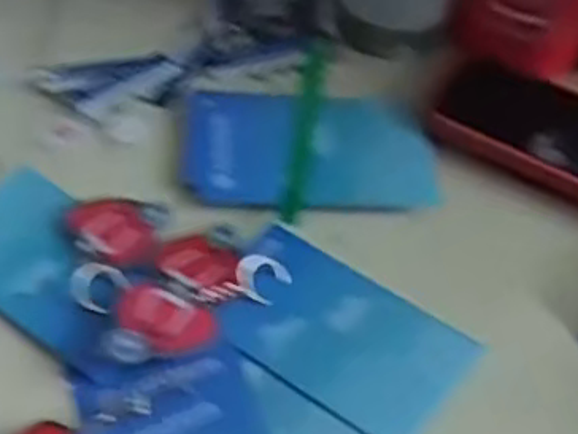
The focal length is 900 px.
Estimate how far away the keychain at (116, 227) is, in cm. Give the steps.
Endpoints: (64, 219), (167, 219)
Actual span ≈ 5.5 cm
Apparent span = 167 - 64 = 103 px
Distance = focal length × actual span / apparent span = 900 × 5.5 / 103 = 48.1 cm
